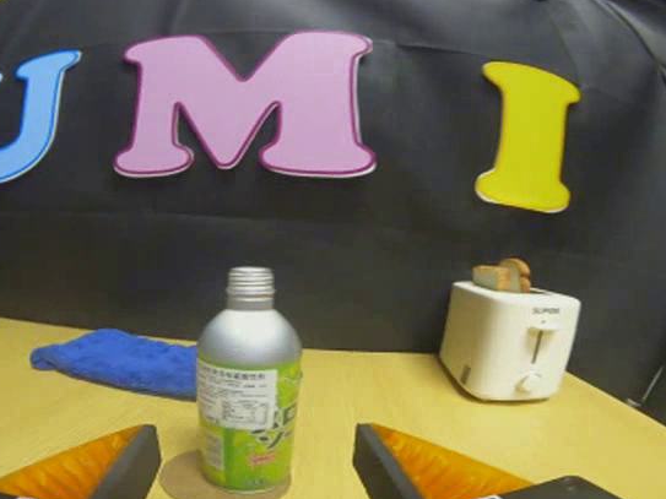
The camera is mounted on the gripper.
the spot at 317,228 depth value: 59.7 centimetres
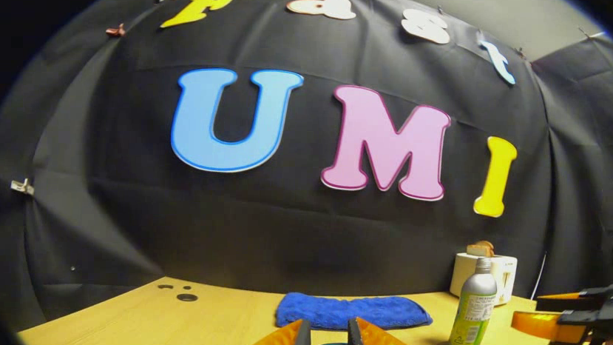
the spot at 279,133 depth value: 58.0 centimetres
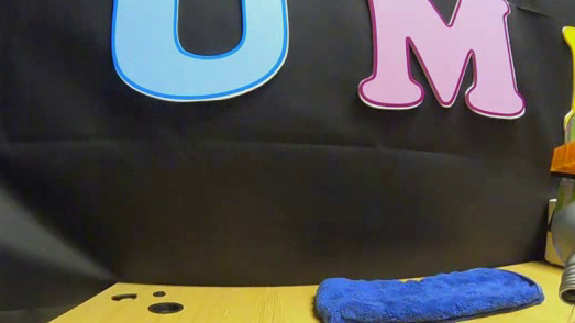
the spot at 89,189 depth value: 52.7 centimetres
